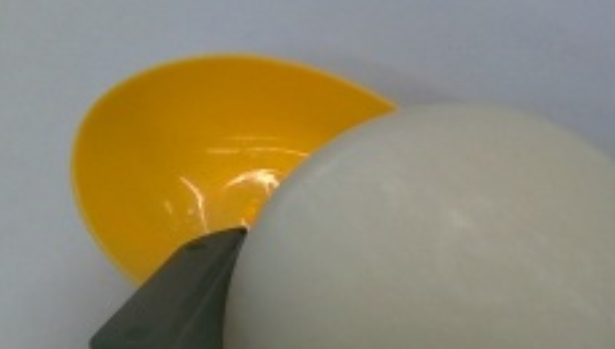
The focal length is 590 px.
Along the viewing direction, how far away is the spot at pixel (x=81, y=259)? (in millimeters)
It's 232 mm away.

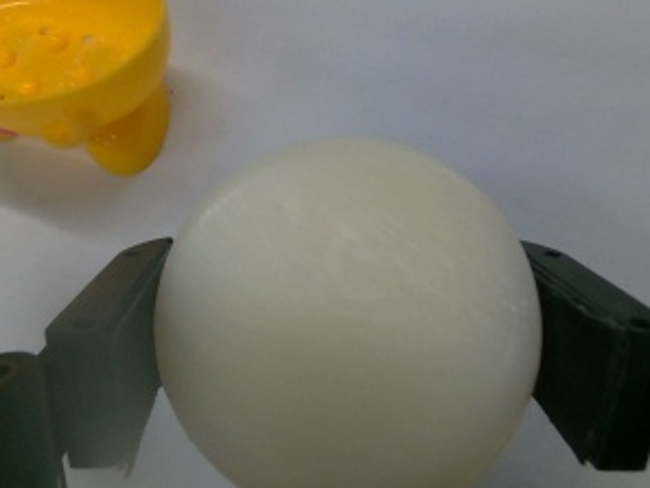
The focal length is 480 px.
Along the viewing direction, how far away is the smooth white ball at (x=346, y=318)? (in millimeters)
It's 65 mm away.

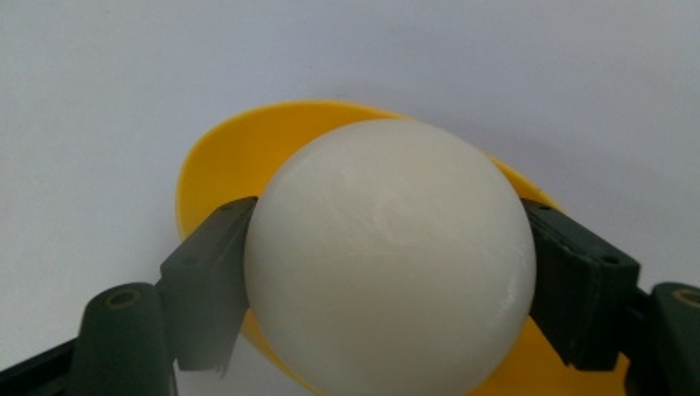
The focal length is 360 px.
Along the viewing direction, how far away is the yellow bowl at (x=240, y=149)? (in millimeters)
It's 118 mm away.

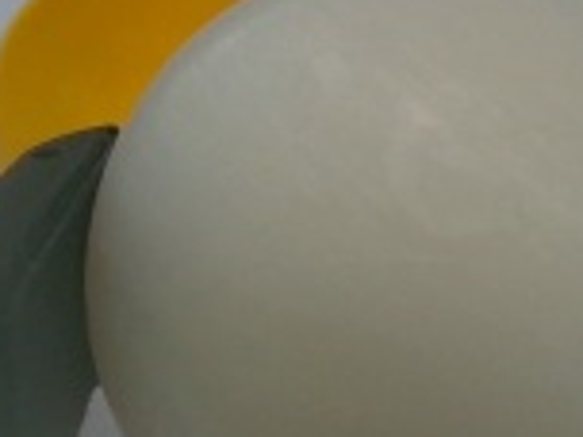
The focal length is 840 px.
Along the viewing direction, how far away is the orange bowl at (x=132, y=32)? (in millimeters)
It's 153 mm away.

